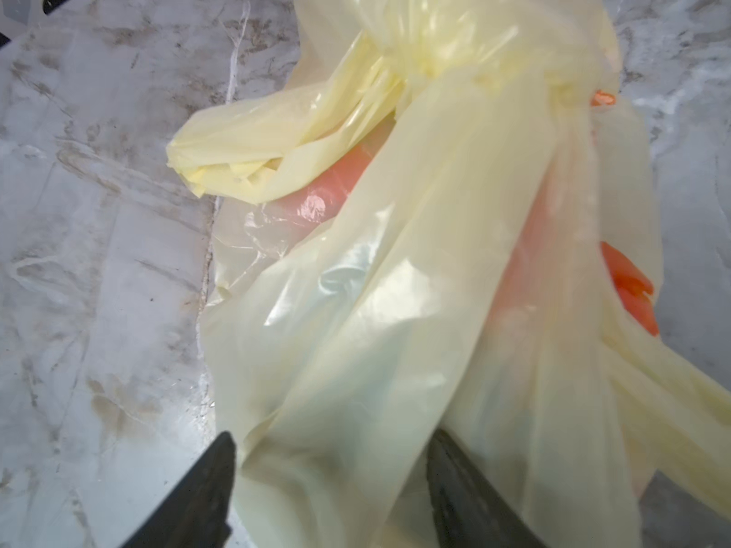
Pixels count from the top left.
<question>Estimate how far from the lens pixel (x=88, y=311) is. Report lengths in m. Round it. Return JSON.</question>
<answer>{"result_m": 0.20}</answer>
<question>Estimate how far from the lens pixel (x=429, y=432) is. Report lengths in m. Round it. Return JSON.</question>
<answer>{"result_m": 0.08}</answer>
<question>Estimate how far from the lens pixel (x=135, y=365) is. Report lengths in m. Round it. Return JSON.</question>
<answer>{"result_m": 0.19}</answer>
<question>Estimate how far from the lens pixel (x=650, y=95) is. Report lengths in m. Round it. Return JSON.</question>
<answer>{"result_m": 0.23}</answer>
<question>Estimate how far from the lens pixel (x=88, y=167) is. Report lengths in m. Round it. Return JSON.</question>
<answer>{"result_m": 0.23}</answer>
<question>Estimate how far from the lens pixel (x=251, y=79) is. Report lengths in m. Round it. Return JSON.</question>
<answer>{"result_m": 0.25}</answer>
